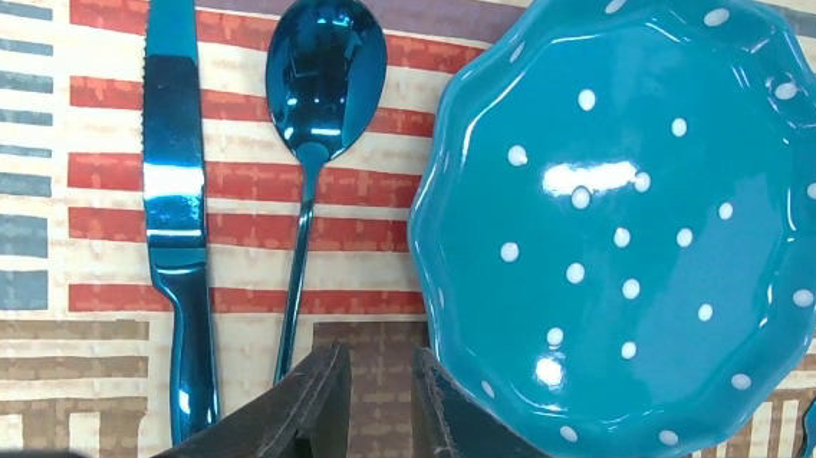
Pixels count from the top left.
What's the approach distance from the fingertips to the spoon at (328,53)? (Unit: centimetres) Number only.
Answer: 8.7
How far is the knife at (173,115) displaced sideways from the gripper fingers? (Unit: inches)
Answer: left 2.8
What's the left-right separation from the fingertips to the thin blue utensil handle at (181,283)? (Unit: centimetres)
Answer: left 7.0
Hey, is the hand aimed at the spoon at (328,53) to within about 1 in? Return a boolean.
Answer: false
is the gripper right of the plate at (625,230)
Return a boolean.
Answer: false
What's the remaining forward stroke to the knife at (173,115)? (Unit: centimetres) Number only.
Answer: 8.2
